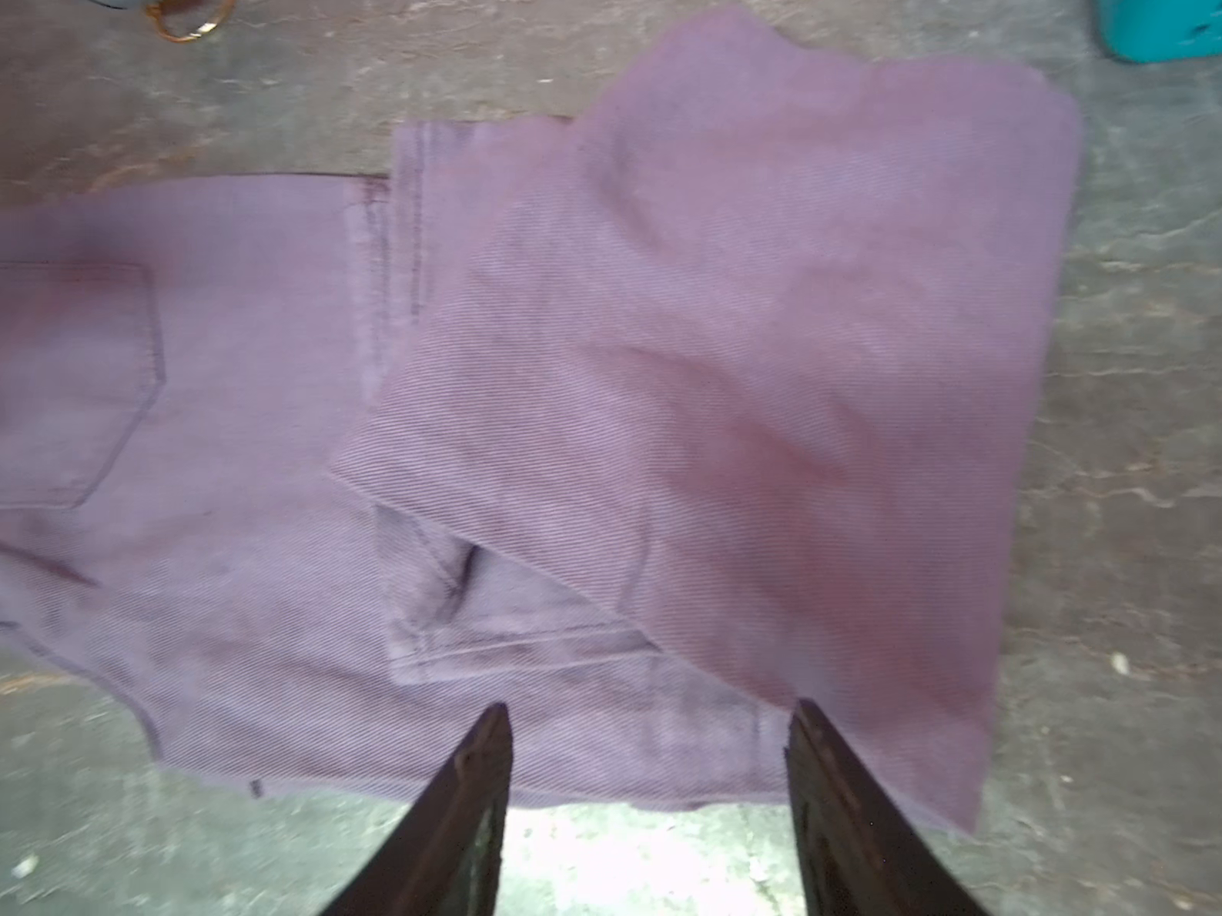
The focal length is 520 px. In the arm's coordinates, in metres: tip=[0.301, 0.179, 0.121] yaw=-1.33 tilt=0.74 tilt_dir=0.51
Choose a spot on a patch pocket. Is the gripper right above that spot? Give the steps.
Patch pocket: pixel (31, 376)
Spot straight below the gripper: (692, 668)
Error right in the image ≈ -0.358 m
Error up in the image ≈ 0.126 m
Image right, in the arm's axes = (cos(yaw), sin(yaw)) = (cos(-1.33), sin(-1.33)) = (0.238, -0.971)
Image up, in the arm's axes = (-sin(yaw), cos(yaw)) = (0.971, 0.238)
Move = error right × image right + error up × image up = -0.358 × (0.238, -0.971) + 0.126 × (0.971, 0.238) = (0.037, 0.378) m
New position = tip + move = (0.301, 0.179) + (0.037, 0.378) = (0.338, 0.557) m
Length of the move = √(0.037² + 0.378²) = 0.380 m
Lined up (within 0.02 m)? 0.380 ≥ 0.02, so no
